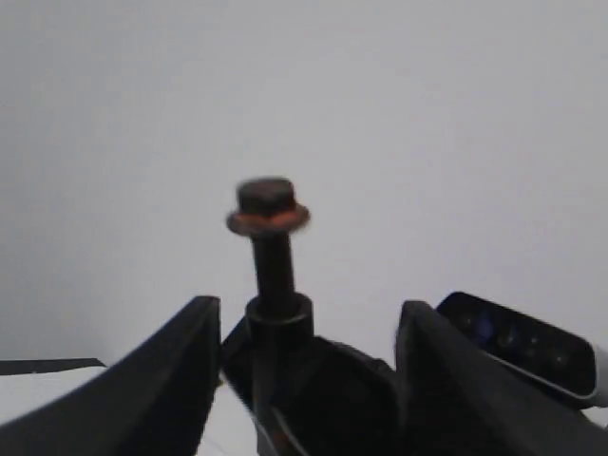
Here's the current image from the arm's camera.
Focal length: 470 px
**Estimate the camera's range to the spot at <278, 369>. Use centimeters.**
~13.5 centimeters

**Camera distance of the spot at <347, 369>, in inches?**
~5.0 inches

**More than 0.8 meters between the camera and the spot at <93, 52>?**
No

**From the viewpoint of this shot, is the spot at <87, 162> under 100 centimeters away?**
Yes

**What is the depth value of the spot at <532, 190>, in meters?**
~0.485 meters

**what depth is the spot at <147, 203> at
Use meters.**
~0.667 meters

